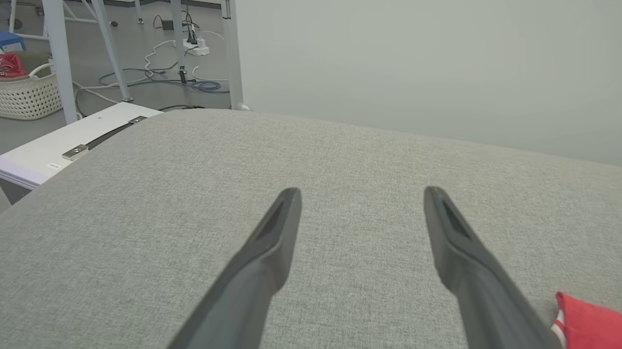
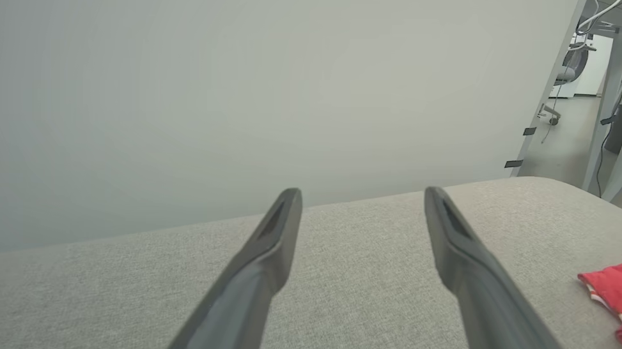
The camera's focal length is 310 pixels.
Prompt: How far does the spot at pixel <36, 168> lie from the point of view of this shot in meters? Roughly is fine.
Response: The spot at pixel <36, 168> lies at roughly 0.49m from the camera.

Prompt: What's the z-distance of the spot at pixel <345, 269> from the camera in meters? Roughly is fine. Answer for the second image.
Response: Looking through the camera, the spot at pixel <345, 269> is about 0.29m away.

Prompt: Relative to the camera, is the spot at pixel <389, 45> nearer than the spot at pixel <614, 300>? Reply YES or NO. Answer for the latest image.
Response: NO

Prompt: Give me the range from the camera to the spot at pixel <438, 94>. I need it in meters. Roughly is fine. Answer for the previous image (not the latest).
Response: The camera sees the spot at pixel <438, 94> at a depth of 0.61m.

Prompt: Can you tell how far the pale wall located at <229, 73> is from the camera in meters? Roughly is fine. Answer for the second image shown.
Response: In camera coordinates, the pale wall located at <229, 73> has a depth of 0.50m.

